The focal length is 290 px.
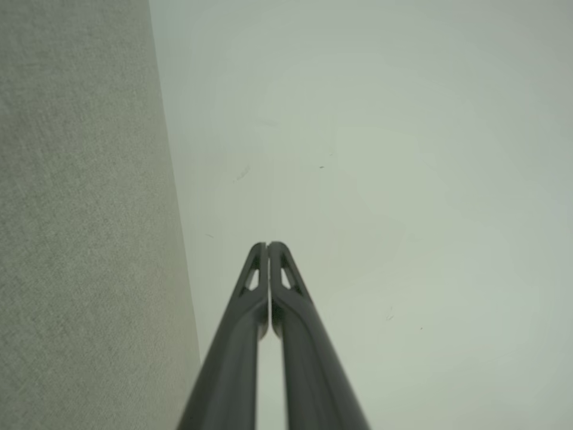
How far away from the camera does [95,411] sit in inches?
7.57

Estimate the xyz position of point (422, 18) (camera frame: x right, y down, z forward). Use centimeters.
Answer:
(20.0, -28.9, 43.0)

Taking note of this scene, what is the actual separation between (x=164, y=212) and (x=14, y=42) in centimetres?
20.7

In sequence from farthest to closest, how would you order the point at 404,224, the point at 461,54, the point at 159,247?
1. the point at 404,224
2. the point at 461,54
3. the point at 159,247

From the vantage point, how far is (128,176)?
22.0cm

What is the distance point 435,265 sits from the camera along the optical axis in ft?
2.01

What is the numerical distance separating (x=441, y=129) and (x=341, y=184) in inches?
7.26

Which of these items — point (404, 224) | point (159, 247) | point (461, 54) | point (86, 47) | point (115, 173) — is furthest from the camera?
point (404, 224)

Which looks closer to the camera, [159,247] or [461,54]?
[159,247]

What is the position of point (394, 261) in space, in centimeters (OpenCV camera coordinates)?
(21.4, 9.2, 61.5)

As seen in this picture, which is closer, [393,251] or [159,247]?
[159,247]

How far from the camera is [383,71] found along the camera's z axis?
470mm

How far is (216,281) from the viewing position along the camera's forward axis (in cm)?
69.8

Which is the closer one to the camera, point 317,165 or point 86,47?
point 86,47

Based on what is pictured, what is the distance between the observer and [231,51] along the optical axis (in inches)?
18.06

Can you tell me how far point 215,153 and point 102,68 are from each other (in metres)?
0.37

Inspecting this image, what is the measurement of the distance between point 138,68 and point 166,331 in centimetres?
27.2

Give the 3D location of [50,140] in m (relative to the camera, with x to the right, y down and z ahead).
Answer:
(-0.123, -0.039, 0.138)

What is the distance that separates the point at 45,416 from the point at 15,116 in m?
0.16

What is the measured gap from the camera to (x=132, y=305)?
0.777ft

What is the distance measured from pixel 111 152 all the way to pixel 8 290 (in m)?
0.11

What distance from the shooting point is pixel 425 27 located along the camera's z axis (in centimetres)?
43.6

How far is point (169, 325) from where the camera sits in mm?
337
